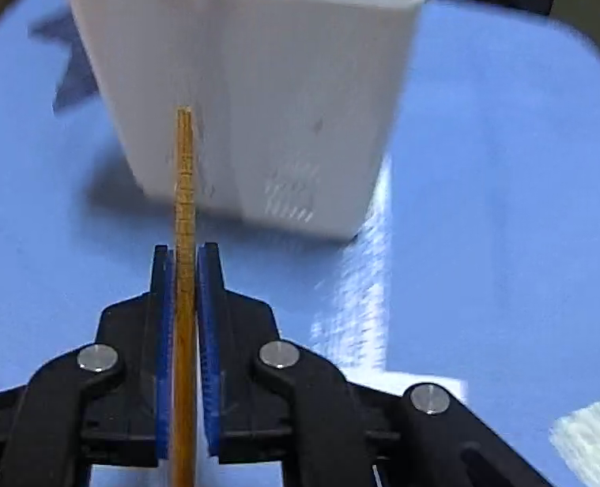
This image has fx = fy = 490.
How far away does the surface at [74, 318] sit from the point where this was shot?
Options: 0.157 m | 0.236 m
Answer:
0.236 m
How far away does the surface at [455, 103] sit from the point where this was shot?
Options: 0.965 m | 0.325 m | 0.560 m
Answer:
0.325 m
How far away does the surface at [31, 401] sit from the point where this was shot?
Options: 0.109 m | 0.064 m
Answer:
0.064 m
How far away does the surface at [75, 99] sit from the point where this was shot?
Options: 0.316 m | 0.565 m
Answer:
0.316 m
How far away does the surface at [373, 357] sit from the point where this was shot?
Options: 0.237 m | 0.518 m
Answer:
0.237 m
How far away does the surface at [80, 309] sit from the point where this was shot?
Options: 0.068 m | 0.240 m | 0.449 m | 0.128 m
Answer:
0.240 m
